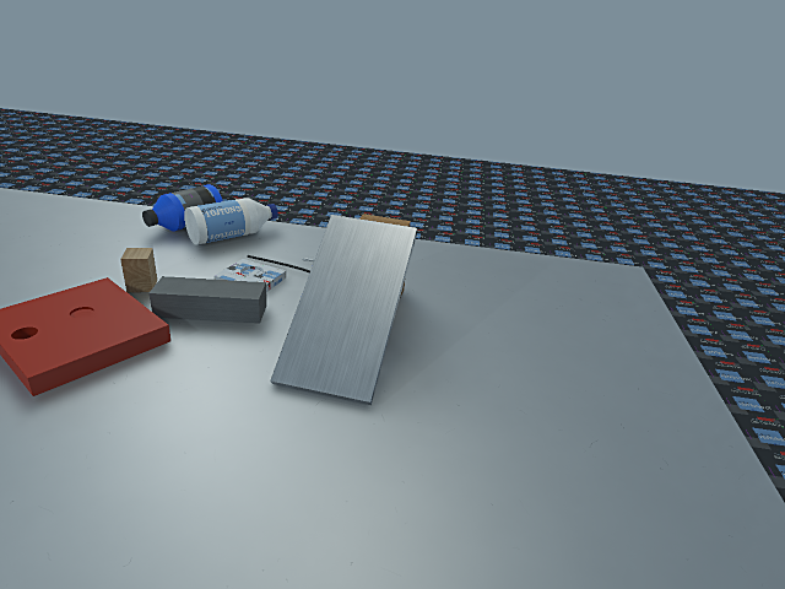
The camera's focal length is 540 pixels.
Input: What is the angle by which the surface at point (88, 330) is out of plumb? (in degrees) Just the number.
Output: 90
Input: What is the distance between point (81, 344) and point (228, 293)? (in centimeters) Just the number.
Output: 19.1
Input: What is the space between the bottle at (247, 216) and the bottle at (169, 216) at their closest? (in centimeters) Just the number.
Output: 1.3
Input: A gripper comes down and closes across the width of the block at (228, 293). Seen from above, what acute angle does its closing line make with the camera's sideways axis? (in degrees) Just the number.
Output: 87
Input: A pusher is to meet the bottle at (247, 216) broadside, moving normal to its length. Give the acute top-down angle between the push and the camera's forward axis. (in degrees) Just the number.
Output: 38
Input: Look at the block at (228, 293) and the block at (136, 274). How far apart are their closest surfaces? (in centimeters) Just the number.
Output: 3.3
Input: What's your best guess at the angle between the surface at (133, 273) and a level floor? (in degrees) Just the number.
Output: 90
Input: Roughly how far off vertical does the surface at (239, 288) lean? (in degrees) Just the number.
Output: 90
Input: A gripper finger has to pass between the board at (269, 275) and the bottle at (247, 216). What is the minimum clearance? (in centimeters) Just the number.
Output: 9.4
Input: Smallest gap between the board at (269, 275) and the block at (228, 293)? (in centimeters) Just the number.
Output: 2.5
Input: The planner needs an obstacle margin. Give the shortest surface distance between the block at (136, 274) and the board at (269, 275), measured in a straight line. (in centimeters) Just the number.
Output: 8.8
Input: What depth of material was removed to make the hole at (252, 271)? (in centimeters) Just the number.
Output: 0.6
